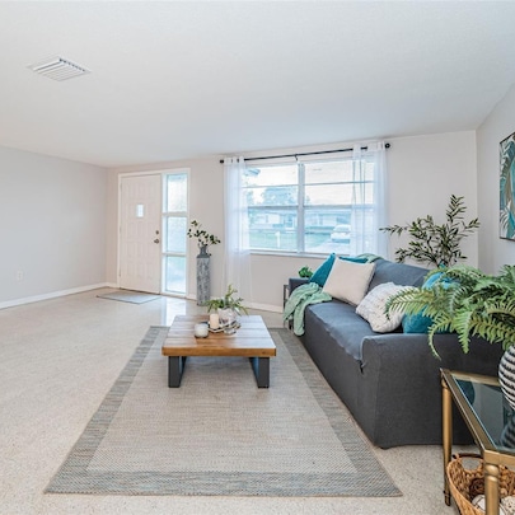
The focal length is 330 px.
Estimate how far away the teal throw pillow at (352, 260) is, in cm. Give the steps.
Edges: (338, 257), (370, 260)
Actual size ≈ 33.6 cm
Apparent size = √((370 - 338)² + (260 - 257)²) = 32 px
Depth = focal length × actual size / apparent size = 330 × 33.6 / 32 = 346.5 cm
